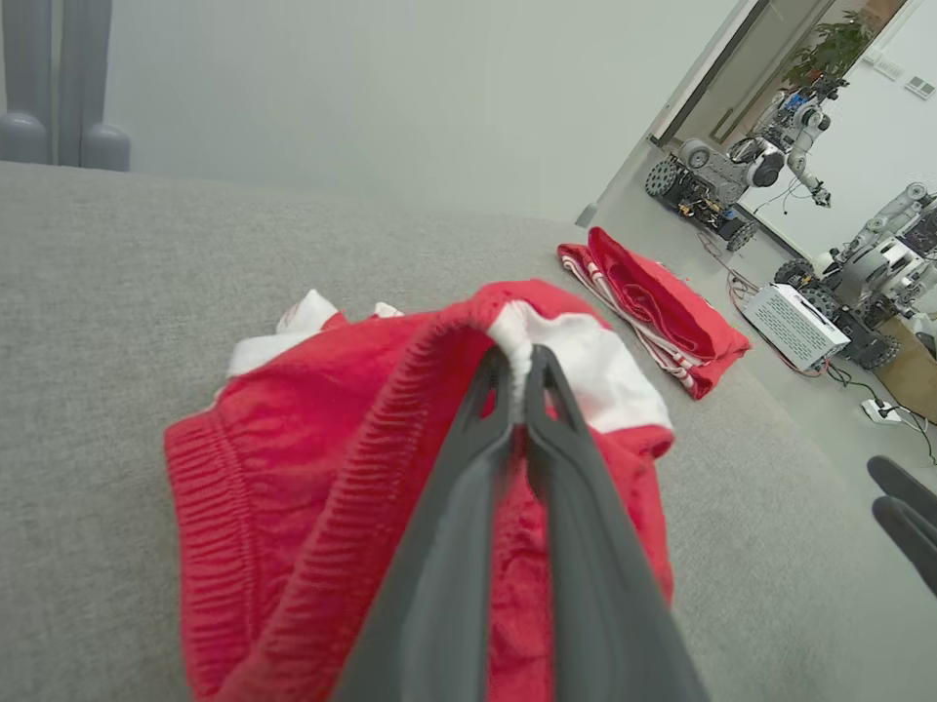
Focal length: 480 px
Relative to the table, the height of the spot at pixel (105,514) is 0.0 centimeters.
